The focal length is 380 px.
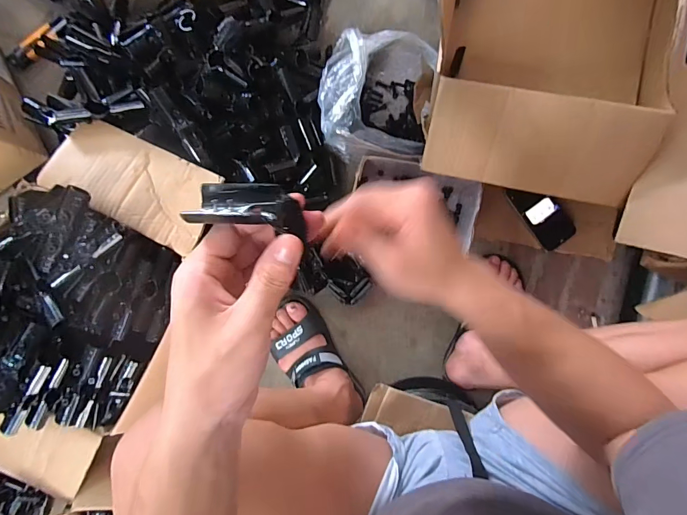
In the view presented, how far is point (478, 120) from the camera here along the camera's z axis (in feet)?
1.837

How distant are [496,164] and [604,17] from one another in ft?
0.940

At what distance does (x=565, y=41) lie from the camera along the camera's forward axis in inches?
24.46

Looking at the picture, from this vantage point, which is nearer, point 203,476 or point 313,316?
point 203,476

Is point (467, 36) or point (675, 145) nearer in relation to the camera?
point (675, 145)

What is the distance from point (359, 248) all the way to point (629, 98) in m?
0.596

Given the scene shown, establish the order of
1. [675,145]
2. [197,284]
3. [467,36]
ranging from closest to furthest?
[197,284]
[675,145]
[467,36]

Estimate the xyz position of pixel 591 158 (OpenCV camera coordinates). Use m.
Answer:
(0.353, -0.141, 0.544)

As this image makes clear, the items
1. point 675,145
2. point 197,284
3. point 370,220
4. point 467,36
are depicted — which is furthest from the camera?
point 467,36

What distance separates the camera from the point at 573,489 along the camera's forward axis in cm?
42.7

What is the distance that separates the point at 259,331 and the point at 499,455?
1.376 feet

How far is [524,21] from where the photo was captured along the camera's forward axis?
2.100 ft

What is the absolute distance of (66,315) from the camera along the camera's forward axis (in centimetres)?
56.6

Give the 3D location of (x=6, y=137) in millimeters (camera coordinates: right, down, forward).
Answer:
(-534, -190, 605)

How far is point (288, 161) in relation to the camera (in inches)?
24.28

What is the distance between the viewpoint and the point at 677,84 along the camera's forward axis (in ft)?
1.720

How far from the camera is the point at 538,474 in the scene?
17.68 inches

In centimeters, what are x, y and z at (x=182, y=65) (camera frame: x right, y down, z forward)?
(-26.2, -31.1, 62.0)

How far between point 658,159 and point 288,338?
0.624m

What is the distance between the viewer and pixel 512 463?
0.468m

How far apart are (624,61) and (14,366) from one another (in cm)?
102.0

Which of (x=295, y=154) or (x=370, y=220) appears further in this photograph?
(x=295, y=154)

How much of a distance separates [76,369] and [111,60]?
19.01 inches
